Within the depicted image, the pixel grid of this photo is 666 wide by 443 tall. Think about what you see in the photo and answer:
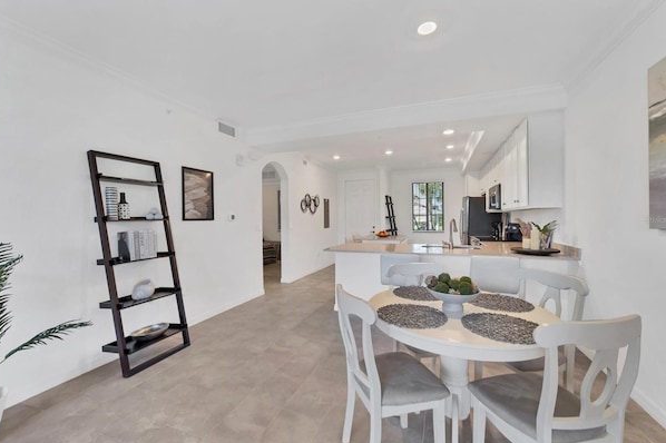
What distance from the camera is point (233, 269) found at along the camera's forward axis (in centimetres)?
423

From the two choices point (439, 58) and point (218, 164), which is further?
point (218, 164)

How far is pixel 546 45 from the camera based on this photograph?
233 centimetres

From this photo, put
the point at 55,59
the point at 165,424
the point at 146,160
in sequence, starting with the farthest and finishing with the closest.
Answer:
the point at 146,160 → the point at 55,59 → the point at 165,424

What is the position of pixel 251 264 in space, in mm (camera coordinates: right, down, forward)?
(-1257, 656, 4607)

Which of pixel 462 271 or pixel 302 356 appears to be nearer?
pixel 302 356

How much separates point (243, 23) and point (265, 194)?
23.5ft

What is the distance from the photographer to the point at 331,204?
810 cm

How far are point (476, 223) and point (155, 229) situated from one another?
5324mm

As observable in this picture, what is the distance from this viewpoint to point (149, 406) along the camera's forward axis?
203 centimetres

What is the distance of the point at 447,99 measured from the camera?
3322mm

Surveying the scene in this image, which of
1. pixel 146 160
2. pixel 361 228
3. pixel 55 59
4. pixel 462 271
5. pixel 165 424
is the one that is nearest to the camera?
pixel 165 424

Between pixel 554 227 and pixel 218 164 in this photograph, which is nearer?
pixel 554 227

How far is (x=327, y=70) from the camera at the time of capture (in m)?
2.70

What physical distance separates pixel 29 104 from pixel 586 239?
4639 mm

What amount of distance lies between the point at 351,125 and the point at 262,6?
2055 mm

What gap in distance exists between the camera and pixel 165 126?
3217 mm

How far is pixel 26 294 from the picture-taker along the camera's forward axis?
83.0 inches

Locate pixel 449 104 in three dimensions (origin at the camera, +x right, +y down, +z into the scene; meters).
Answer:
(1.28, -1.30, 3.34)

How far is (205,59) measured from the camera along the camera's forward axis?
98.5 inches

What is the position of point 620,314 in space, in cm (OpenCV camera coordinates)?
(207, 67, 221)

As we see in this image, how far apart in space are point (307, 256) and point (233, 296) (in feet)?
8.42

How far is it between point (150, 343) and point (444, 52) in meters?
3.48
